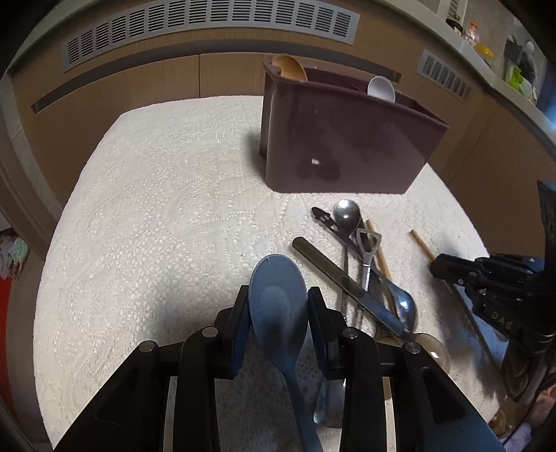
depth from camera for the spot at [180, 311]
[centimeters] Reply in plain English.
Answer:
Depth: 12.3 centimetres.
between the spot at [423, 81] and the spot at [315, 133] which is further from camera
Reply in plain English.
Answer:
The spot at [423, 81].
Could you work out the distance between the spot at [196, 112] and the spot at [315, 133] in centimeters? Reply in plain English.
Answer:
Approximately 24.1 centimetres.
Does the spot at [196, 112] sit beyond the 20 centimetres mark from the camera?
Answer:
Yes.
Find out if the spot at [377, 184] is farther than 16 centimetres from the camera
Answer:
Yes.
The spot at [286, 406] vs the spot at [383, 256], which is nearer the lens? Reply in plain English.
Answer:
It's the spot at [286, 406].
